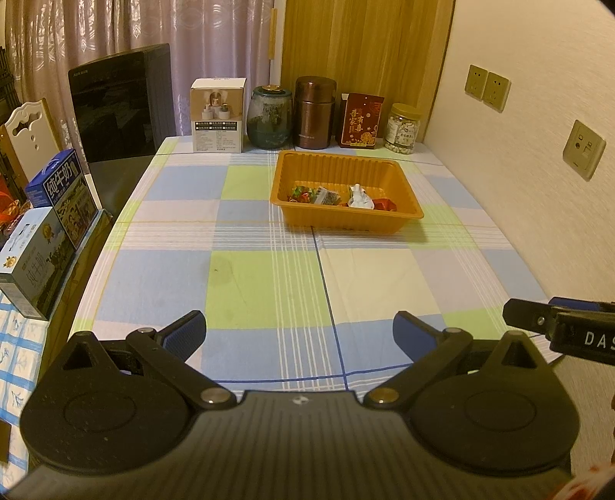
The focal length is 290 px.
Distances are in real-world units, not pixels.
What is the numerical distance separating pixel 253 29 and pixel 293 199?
1.25 m

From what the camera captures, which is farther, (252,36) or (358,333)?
(252,36)

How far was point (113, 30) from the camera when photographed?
3.233ft

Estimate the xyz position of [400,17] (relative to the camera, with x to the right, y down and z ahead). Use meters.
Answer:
(0.289, -0.656, 0.603)

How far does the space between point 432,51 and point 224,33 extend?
110.3 cm

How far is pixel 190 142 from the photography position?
2.495ft

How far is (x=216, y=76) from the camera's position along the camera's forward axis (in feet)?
4.54

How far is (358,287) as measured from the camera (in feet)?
1.43

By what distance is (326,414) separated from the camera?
0.05 m

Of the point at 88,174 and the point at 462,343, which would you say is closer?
the point at 462,343

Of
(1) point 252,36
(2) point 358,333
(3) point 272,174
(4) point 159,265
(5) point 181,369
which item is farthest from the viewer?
(1) point 252,36

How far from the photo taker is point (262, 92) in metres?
0.66

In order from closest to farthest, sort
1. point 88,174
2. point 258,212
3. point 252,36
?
point 258,212, point 88,174, point 252,36

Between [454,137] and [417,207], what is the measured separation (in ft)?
1.41

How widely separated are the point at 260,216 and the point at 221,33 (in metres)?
1.31

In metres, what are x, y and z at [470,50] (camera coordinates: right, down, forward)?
(0.485, -0.552, 0.573)

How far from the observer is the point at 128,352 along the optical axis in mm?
79

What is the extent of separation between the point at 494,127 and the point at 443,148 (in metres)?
0.24

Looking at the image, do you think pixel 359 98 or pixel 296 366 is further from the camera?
pixel 359 98

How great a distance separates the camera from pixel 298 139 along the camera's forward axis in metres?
0.77

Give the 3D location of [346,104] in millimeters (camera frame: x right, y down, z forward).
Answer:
(123, -377, 706)

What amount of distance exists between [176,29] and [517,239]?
174.9 cm

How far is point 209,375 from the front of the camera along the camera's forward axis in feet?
1.02
